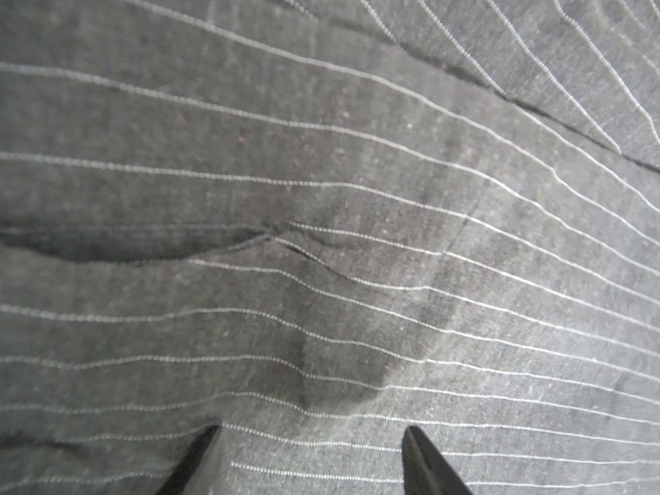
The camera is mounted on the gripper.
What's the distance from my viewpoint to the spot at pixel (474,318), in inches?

Approx. 4.8 inches

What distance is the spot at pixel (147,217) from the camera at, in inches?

Approx. 2.9 inches

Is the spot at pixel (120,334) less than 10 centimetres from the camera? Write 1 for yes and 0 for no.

1

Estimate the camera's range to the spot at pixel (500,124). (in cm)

Approx. 11.1 centimetres

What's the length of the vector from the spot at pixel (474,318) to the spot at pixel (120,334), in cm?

Approx. 11.4 centimetres

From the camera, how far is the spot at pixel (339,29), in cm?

Approx. 8.4 centimetres

